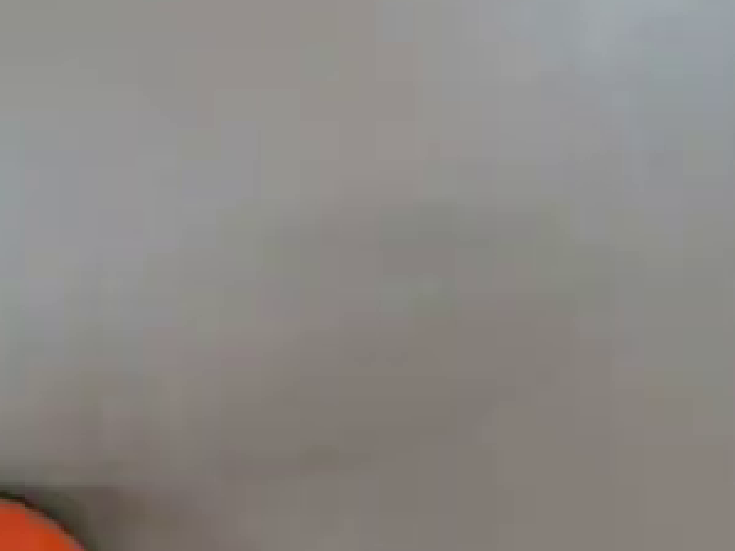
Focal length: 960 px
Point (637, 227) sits 0.57 m from the camera.
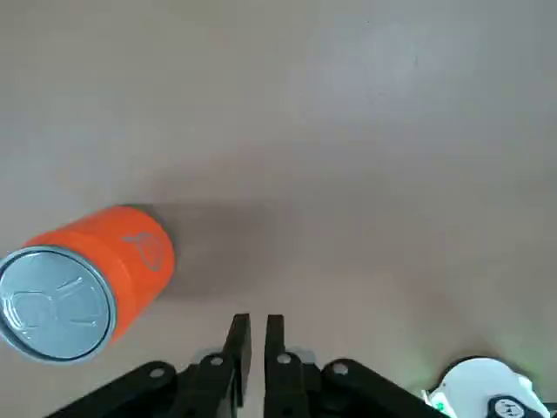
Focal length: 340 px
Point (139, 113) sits 0.57 m from the camera.
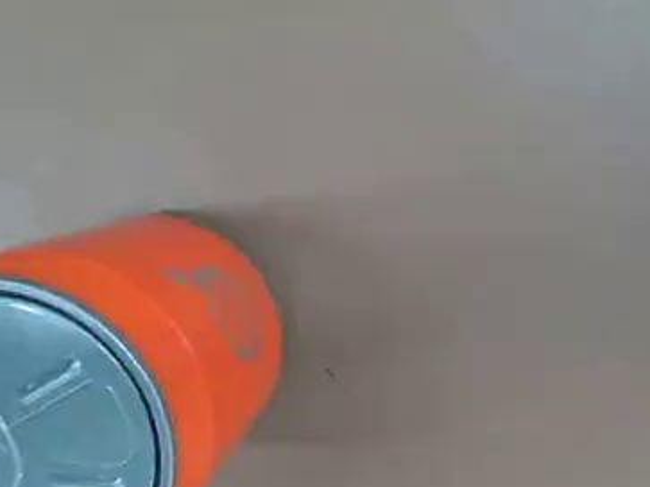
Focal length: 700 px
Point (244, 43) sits 0.50 m from the camera.
